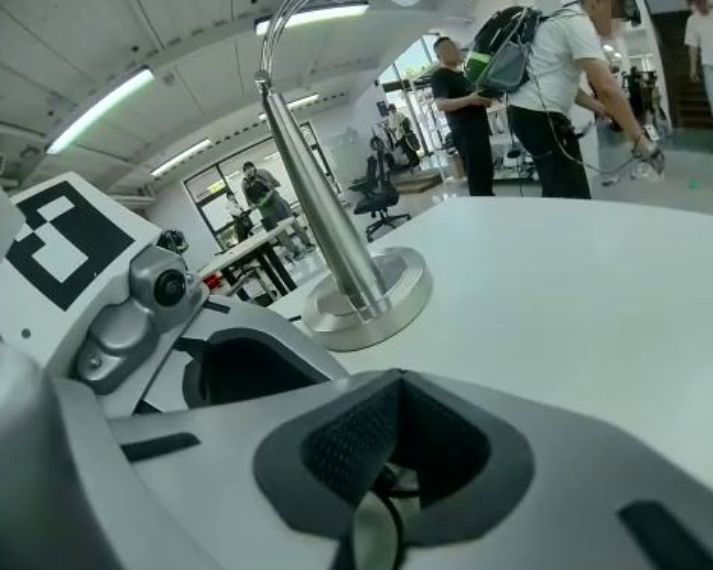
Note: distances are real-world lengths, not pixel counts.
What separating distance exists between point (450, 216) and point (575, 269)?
0.26 metres

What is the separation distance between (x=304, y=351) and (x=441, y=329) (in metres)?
0.12

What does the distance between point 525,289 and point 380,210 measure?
2.85m

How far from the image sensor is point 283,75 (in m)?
2.81

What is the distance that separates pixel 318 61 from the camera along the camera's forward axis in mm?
2764

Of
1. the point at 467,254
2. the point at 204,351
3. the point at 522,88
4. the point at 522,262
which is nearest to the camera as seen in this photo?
the point at 204,351

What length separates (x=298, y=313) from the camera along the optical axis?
34.9 cm

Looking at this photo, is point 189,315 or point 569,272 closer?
point 189,315

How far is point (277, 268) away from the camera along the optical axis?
1.92 m

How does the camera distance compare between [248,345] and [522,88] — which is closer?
[248,345]

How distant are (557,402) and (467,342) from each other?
0.08m

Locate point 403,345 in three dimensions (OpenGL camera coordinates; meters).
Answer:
(0.040, -0.054, -0.195)

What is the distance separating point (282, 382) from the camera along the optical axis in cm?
13.8

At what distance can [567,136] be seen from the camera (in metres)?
0.58

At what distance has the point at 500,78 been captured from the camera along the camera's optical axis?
0.58 m

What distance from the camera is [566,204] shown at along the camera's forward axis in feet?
0.75

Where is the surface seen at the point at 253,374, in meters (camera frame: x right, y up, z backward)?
(-0.064, -0.055, -0.136)

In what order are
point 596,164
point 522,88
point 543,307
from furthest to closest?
point 596,164 > point 522,88 > point 543,307

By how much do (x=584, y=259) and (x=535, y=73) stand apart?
3.236 feet

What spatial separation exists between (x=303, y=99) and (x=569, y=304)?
16.095ft

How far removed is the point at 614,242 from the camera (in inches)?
5.46

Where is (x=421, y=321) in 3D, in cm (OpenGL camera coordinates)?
(6.0, -3.5, -20.8)

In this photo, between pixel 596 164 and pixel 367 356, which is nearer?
pixel 367 356
